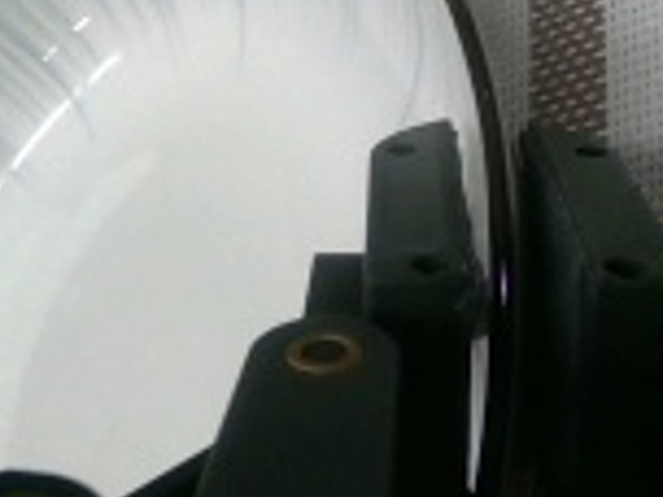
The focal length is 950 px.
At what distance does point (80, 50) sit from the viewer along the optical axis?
19.3 cm

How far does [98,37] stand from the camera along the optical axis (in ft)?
0.626

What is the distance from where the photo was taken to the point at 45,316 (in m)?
0.193

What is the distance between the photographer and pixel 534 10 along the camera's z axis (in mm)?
128

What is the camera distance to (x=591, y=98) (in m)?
0.117

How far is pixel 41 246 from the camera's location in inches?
7.86

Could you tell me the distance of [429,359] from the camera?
0.076 meters

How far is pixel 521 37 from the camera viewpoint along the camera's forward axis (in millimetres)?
128
